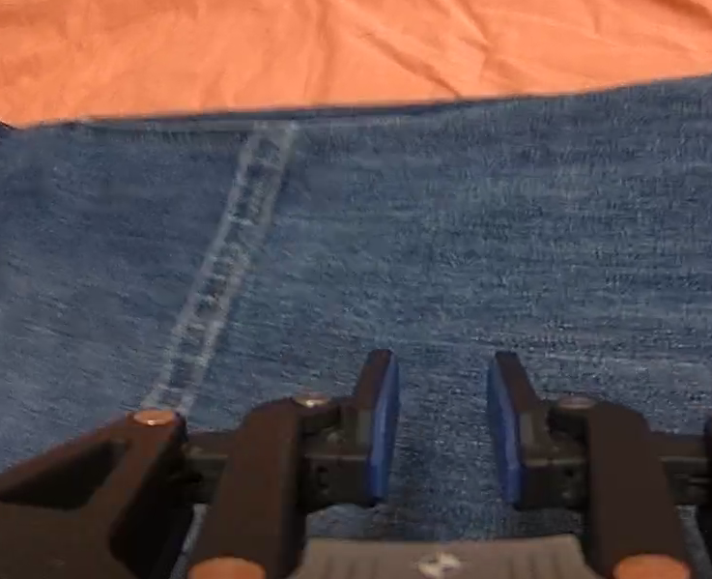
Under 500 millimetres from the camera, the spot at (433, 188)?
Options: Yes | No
Yes
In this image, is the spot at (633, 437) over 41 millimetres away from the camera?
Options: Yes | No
Yes
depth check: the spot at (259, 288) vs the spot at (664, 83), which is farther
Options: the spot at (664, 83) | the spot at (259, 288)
the spot at (259, 288)
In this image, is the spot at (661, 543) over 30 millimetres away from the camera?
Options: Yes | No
Yes
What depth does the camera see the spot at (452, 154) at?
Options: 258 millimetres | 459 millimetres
258 millimetres
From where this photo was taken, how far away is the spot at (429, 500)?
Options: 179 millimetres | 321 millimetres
179 millimetres
